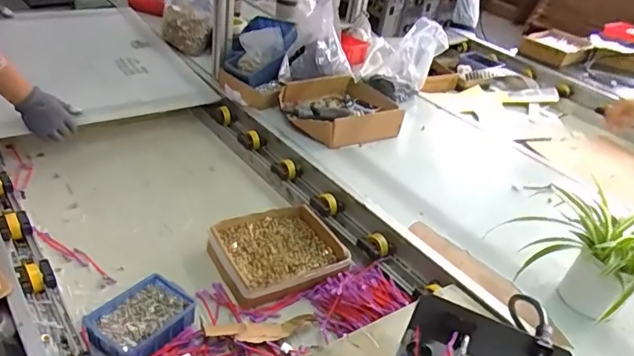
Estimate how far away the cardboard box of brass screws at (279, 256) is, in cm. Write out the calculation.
Edge pixels: (218, 273), (332, 233)
Actual size: about 22.7 cm
Size in the image = sqrt((332 - 218)^2 + (273 - 233)^2) = 121 px
Focal length: about 500 px
Depth = focal length * actual size / size in the image = 500 * 22.7 / 121 = 93.8 cm
